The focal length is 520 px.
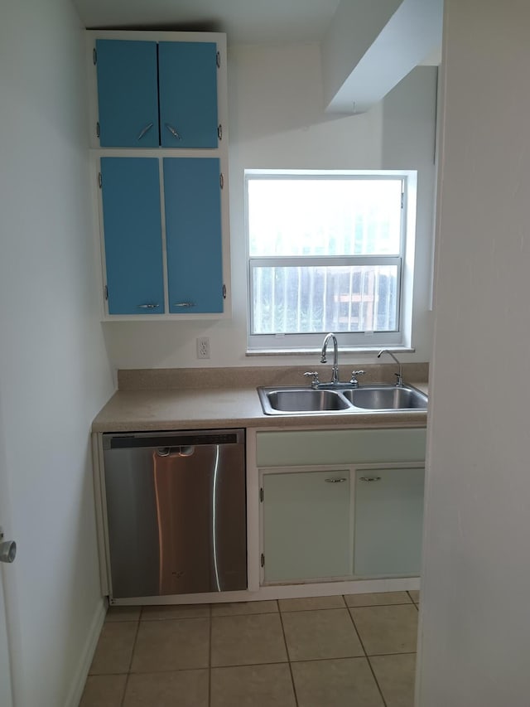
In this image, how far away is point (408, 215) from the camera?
9.41 ft

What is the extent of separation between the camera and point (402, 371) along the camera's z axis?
9.46 feet

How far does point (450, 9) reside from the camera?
43.8 inches

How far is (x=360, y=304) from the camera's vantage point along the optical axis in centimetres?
295

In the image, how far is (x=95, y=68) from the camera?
225 centimetres

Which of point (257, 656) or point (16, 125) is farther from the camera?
point (257, 656)

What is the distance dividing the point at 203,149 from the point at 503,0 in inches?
63.0

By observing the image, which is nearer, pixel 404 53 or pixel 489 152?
pixel 489 152

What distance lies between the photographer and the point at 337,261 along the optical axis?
2.89 m

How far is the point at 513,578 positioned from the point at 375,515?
147cm

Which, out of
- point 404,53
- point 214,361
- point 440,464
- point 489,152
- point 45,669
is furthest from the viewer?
point 214,361

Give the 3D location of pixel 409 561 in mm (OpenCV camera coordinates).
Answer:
(685, 985, 2465)

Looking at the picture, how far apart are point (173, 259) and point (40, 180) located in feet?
2.75

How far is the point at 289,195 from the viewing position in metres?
2.83

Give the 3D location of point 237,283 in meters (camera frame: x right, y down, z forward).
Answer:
(-0.15, -0.37, 2.78)

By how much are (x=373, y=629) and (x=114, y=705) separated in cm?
108

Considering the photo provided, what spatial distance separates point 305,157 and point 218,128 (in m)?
0.55

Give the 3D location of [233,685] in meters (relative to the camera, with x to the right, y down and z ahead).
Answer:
(-0.12, 1.24, 1.95)

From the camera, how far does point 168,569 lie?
2338mm

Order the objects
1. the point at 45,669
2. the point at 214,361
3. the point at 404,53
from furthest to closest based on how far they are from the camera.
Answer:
1. the point at 214,361
2. the point at 404,53
3. the point at 45,669

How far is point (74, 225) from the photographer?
2002 mm

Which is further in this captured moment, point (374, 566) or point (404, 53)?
point (374, 566)

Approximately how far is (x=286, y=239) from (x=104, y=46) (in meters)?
1.24
